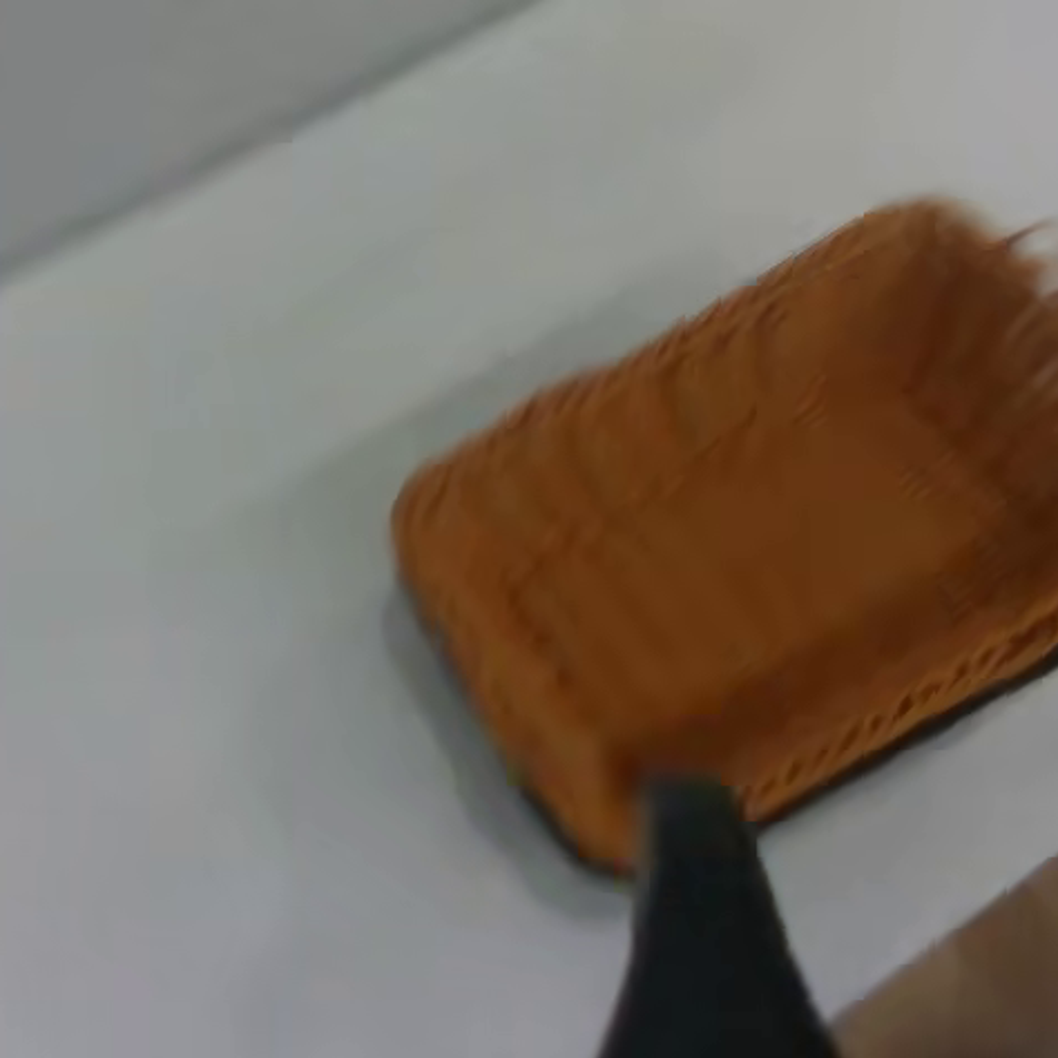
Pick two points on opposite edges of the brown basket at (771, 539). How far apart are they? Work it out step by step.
Physical size: about 22.0 cm
Opposite edges: (682, 322), (914, 726)
Apparent size = sqrt((914 - 682)^2 + (726 - 322)^2) = 466 px
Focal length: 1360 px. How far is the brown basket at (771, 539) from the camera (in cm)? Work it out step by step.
Depth = focal length * physical size / apparent size = 1360 * 22.0 / 466 = 64.2 cm
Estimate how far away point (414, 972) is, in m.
0.635
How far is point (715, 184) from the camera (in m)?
0.821
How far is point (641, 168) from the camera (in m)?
0.826
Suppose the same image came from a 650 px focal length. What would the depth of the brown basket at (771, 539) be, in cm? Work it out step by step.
Depth = focal length * physical size / apparent size = 650 * 22.0 / 466 = 30.7 cm
